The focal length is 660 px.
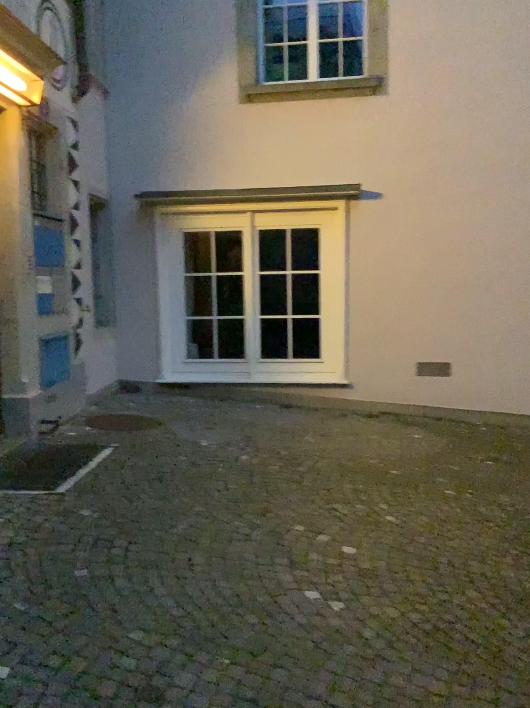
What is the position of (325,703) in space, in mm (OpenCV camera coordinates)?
(205, 1188, 2284)

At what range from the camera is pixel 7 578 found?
114 inches

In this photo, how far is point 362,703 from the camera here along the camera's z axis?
2.30 metres

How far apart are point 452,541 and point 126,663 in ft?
6.57

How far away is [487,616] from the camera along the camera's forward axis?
2.93 metres

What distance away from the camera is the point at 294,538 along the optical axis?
3543 mm

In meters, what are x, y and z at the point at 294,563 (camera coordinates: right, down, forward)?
(0.14, 1.02, 3.26)

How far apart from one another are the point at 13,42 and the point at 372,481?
3.77m

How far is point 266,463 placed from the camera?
4.75 m

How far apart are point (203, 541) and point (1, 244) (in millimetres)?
2676

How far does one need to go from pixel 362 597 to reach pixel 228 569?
2.06ft

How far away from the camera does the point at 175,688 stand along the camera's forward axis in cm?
229

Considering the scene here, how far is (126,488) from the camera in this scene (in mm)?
4047

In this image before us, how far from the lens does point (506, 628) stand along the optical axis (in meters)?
2.84

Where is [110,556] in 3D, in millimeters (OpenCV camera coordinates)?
(-734, 963, 3157)

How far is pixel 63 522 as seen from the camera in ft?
11.4
